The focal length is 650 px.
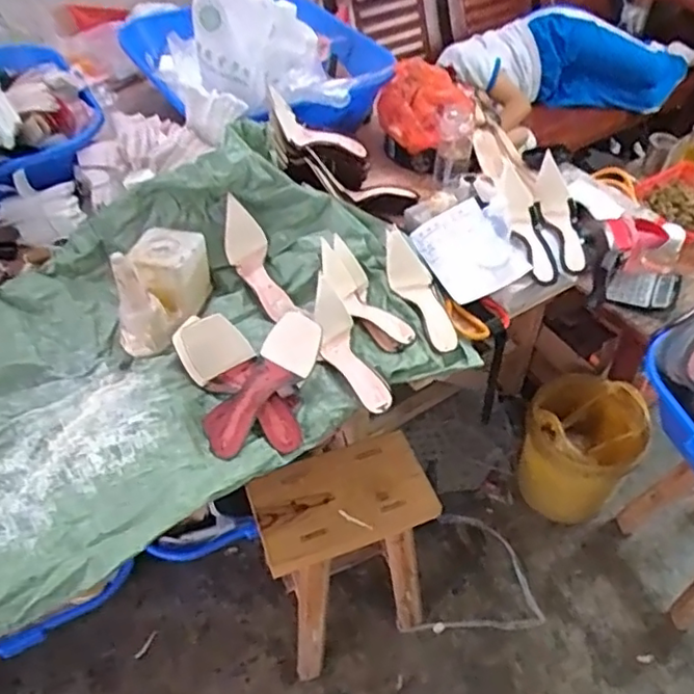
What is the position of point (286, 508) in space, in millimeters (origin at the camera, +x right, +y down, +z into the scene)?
(-111, 294, 1178)

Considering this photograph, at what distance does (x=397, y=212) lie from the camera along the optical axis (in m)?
1.345

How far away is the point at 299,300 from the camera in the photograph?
1.156m

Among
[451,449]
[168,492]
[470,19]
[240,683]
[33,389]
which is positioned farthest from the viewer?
[470,19]

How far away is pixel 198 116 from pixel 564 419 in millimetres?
1126

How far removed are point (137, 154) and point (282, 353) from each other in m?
0.531

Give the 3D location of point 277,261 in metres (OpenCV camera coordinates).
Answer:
(-0.125, -0.155, 1.169)

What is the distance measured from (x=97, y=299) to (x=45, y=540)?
1.415 ft

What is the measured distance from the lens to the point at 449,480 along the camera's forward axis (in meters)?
1.756

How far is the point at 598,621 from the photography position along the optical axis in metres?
1.476

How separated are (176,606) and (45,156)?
3.329 ft

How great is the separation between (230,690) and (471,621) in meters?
0.552

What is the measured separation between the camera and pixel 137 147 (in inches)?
47.17

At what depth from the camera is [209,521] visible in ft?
4.873

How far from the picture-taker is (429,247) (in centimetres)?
121.0

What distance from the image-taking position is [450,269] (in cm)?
117.5

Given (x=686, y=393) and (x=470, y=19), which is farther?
(x=470, y=19)

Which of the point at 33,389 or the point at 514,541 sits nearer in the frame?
the point at 33,389

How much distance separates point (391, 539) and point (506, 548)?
50.6 centimetres

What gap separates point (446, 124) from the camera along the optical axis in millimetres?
1324

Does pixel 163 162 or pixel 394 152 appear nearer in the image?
pixel 163 162

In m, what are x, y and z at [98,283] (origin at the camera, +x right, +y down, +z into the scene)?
(-0.449, -0.115, 1.168)

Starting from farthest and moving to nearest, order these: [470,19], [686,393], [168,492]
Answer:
[470,19] > [686,393] > [168,492]
